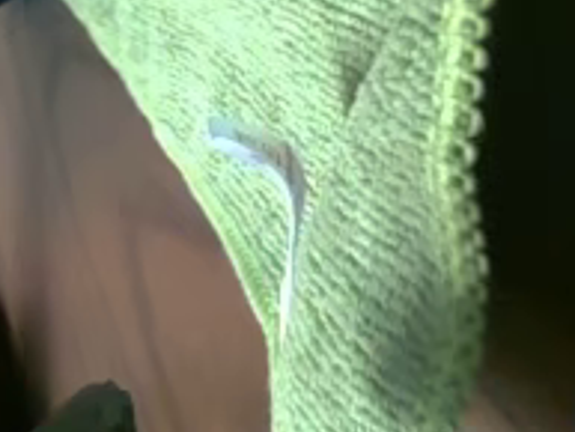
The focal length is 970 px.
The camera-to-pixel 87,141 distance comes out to 30.5 centimetres.
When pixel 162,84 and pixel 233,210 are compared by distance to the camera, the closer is pixel 233,210.
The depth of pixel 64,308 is 36.2 centimetres.
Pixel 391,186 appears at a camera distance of 9.6 centimetres.
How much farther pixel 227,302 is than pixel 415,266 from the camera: 10.4 centimetres.
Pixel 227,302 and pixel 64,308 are 17.8 centimetres apart.
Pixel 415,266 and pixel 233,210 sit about 8.3 centimetres from each other.
